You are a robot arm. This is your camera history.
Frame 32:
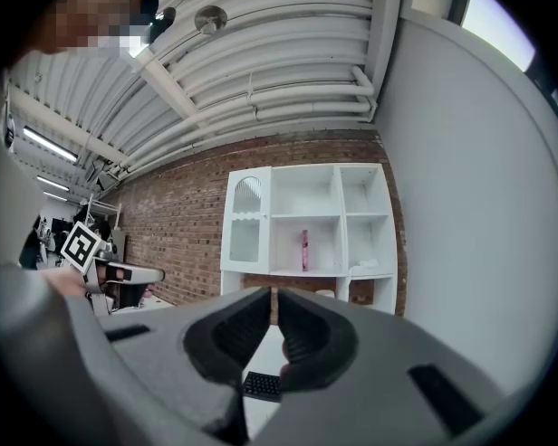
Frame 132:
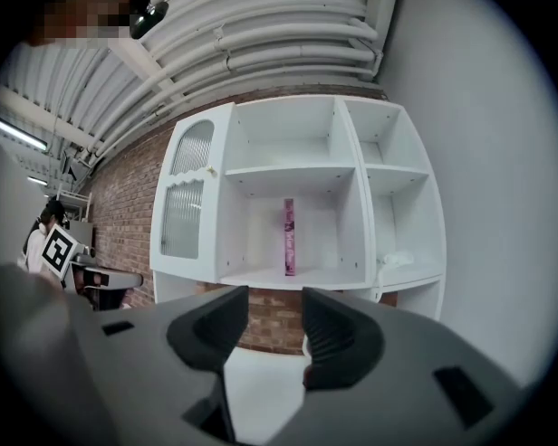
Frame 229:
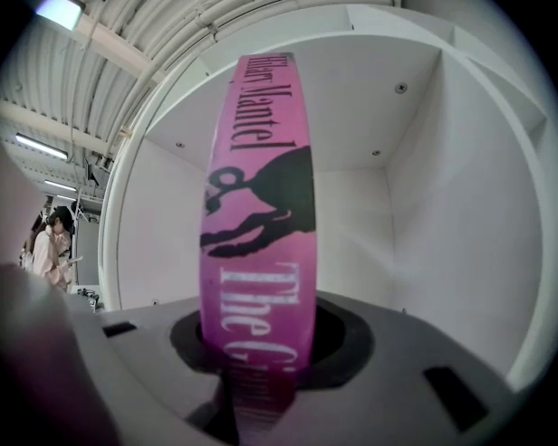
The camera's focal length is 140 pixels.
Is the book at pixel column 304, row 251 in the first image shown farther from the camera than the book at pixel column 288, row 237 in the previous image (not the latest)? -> yes
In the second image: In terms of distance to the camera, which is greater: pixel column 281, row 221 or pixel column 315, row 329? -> pixel column 281, row 221
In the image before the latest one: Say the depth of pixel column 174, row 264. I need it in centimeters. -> 35.8 centimeters
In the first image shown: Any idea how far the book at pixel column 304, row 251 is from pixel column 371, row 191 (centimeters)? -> 62.3 centimeters
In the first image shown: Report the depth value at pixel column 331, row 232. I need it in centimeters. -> 91.8 centimeters
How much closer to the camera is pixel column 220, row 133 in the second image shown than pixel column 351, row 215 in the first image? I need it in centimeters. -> 29.9 centimeters
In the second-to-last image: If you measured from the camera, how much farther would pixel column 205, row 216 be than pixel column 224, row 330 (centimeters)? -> 29.1 centimeters
